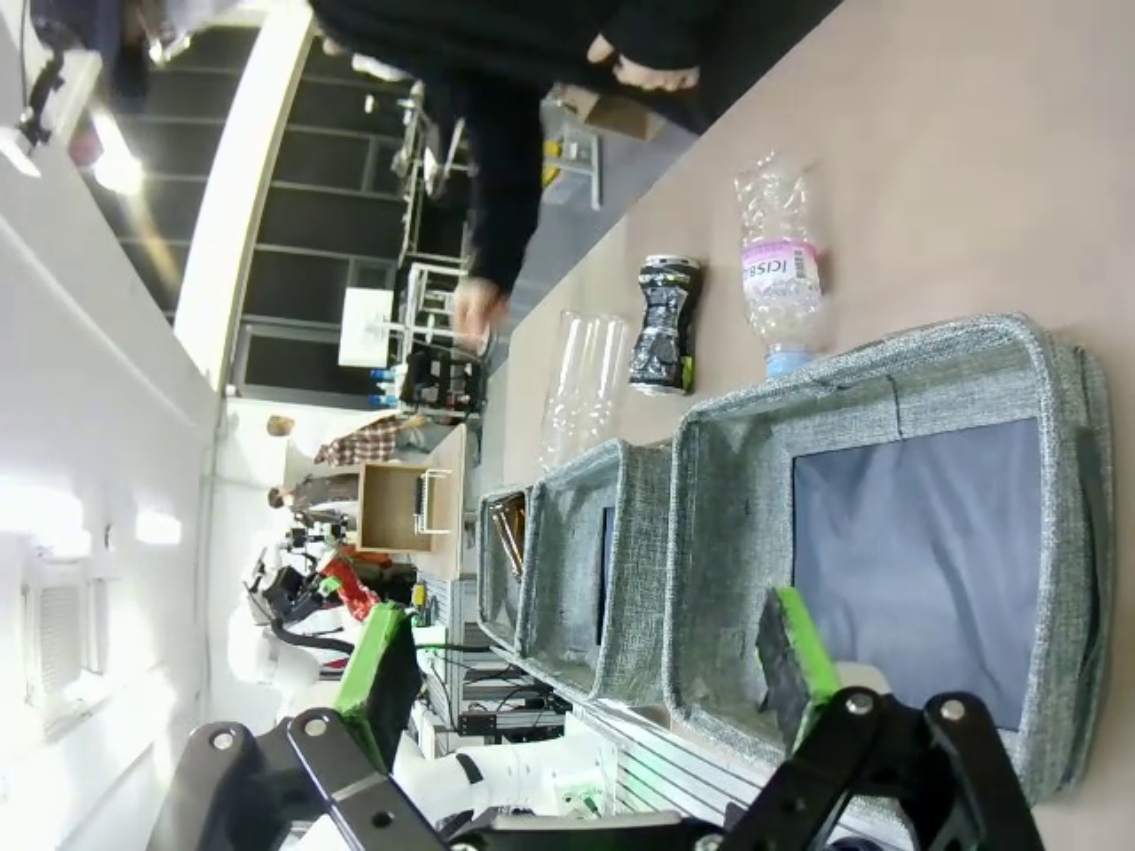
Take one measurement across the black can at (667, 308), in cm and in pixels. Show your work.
Physical span ≈ 12.4 cm
Edges: (660, 390), (673, 257)
Span in the image = √((673 - 660)² + (390 - 257)²) = 134 px
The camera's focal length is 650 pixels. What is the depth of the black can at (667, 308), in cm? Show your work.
Depth = focal length · physical span / span in the image = 650 · 12.4 / 134 = 60.1 cm
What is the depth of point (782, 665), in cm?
11.8
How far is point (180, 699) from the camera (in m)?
4.089
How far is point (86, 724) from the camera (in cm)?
237.8
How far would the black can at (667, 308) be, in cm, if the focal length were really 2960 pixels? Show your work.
Depth = focal length · physical span / span in the image = 2960 · 12.4 / 134 = 273.9 cm
